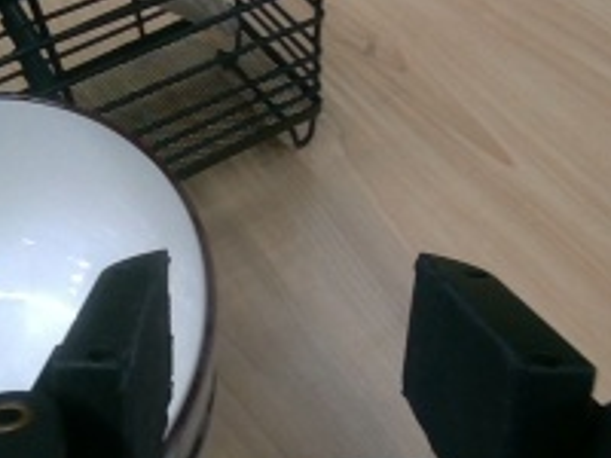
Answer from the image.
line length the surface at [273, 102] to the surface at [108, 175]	0.172 m.
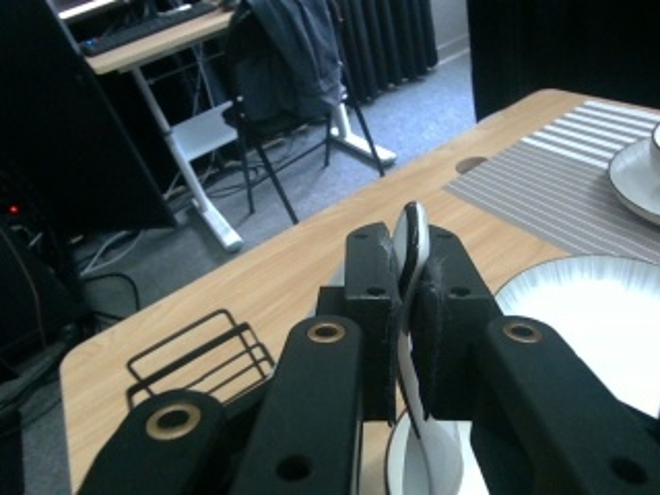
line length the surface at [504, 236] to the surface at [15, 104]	1.688 m.
